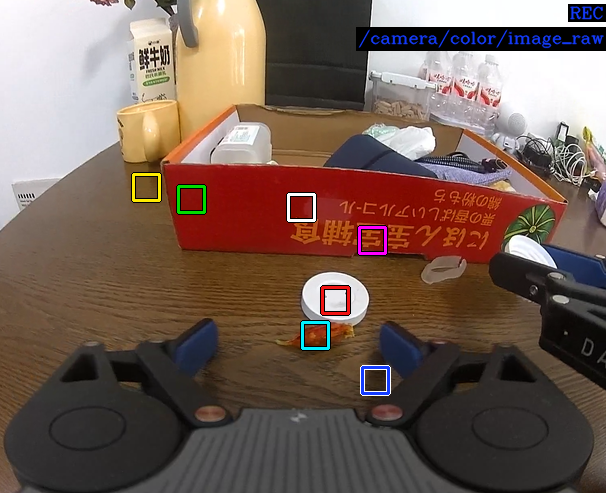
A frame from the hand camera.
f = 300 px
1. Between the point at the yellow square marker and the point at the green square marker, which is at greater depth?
The point at the yellow square marker
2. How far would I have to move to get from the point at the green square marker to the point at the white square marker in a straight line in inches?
2.9in
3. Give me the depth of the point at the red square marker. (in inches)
6.9in
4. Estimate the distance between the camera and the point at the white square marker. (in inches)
7.7in
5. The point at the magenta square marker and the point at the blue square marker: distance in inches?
4.0in
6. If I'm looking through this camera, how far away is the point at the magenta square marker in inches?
8.3in
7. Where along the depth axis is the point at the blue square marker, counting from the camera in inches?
5.6in
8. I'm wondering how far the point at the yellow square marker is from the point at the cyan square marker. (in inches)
10.7in
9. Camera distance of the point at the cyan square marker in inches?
6.0in
